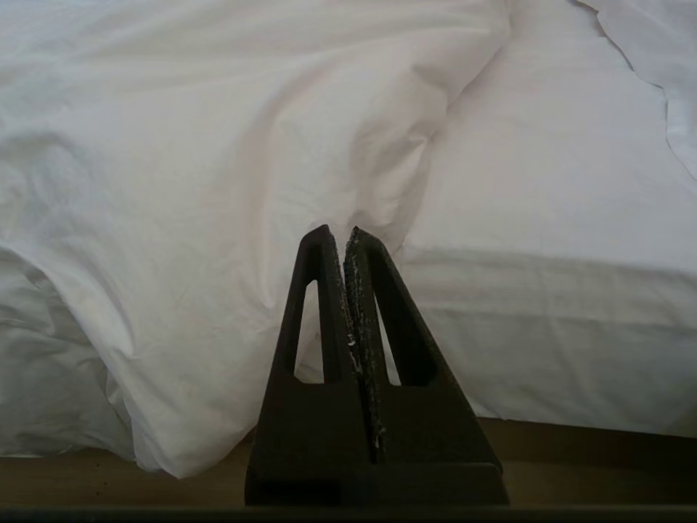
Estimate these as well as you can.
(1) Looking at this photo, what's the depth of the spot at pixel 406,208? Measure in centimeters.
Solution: The spot at pixel 406,208 has a depth from the camera of 38.4 centimeters.
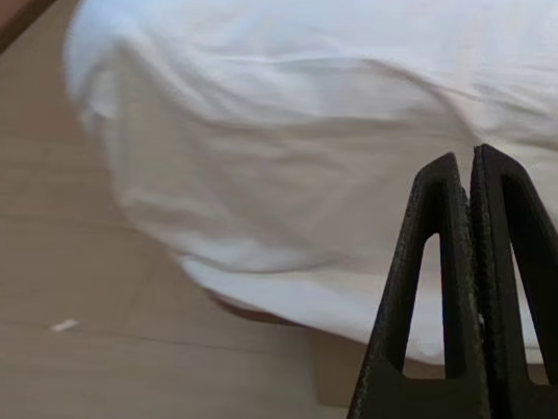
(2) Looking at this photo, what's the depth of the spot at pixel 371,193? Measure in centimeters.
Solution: The spot at pixel 371,193 has a depth from the camera of 53.0 centimeters.
